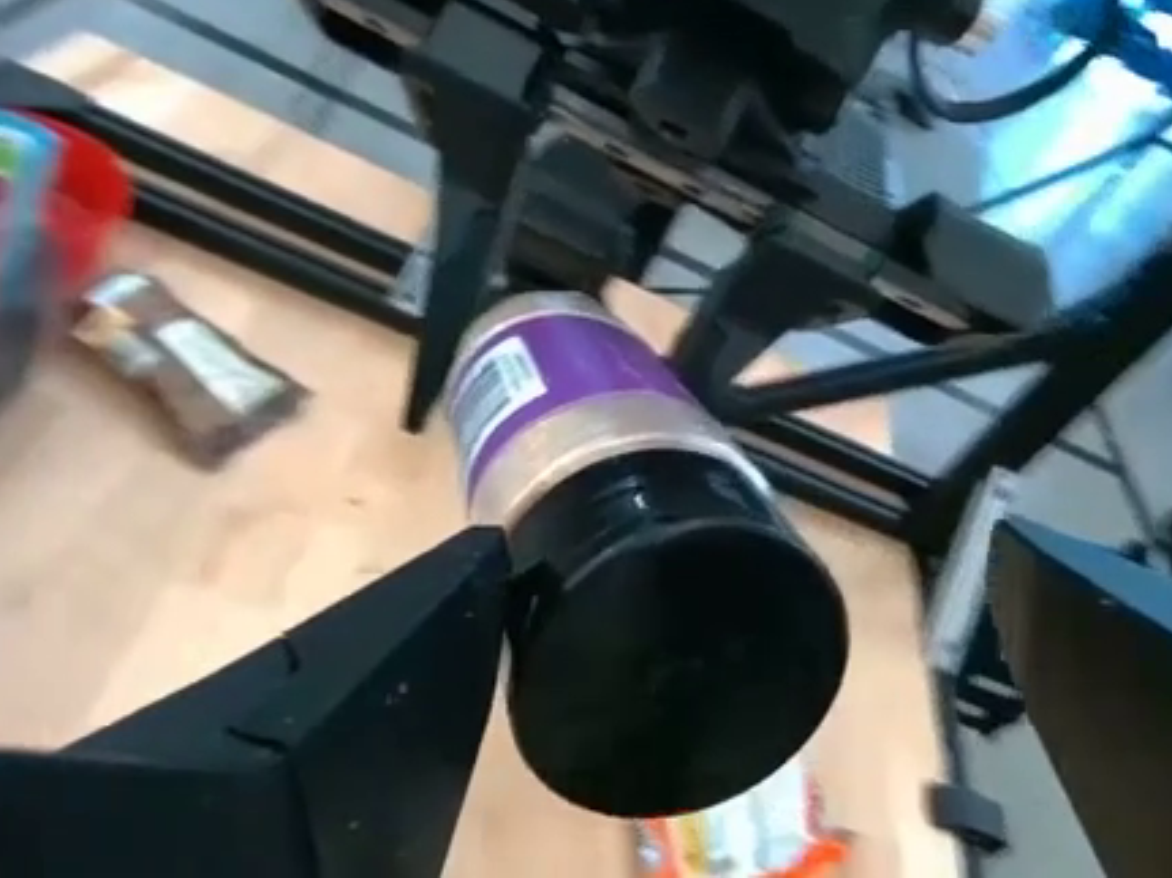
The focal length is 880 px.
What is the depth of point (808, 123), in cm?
18.8
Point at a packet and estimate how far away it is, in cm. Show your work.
Position in the image: (224, 398)
Endpoints: (82, 303), (262, 434)
Apparent size = √((262 − 82)² + (434 − 303)²) = 223 px
Actual size ≈ 12.0 cm
Depth = focal length × actual size / apparent size = 880 × 12.0 / 223 = 47.4 cm
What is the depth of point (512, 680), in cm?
10.1
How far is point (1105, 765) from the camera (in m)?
0.083
